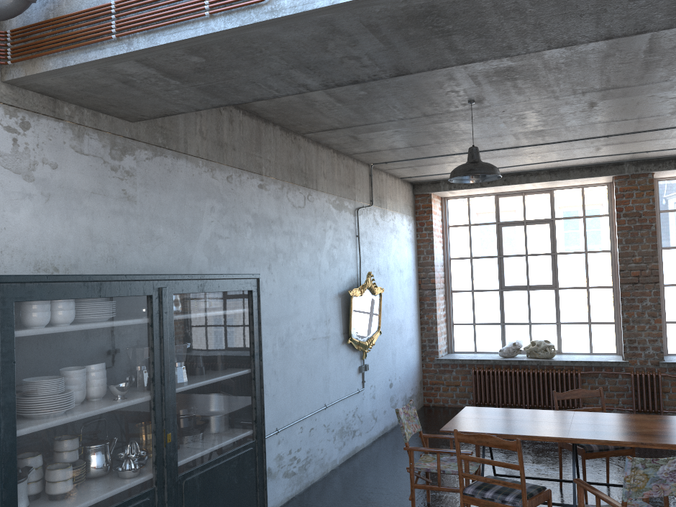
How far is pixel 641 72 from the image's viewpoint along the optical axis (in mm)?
5489

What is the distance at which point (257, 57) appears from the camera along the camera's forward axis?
3426 millimetres

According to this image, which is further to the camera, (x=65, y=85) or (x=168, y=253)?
(x=168, y=253)

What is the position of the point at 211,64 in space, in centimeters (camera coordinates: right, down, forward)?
(-69, -104, 349)

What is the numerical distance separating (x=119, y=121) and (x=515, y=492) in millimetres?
4071

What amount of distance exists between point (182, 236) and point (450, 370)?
7.01m

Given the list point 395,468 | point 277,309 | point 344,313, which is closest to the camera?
point 277,309

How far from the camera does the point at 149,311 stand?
12.6ft

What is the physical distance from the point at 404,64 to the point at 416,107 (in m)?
2.73

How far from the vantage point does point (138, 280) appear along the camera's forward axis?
372cm

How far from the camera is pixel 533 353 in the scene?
10.6 m

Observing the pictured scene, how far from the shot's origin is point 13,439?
290cm

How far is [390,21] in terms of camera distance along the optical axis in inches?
119

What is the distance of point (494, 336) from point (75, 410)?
9.21m

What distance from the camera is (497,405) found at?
10443 millimetres

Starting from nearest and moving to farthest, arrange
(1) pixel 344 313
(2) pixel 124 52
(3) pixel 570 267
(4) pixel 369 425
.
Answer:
(2) pixel 124 52 → (1) pixel 344 313 → (4) pixel 369 425 → (3) pixel 570 267

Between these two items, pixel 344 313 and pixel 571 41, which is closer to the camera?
pixel 571 41

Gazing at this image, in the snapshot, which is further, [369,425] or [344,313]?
[369,425]

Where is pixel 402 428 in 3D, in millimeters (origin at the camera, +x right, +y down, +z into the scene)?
(597, 1630, 5919)

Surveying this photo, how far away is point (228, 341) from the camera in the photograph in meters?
4.62

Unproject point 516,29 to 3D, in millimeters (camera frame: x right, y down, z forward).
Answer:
(884, -1110, 3182)

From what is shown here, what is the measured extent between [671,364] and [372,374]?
4.53 m

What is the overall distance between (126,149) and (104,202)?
465 millimetres
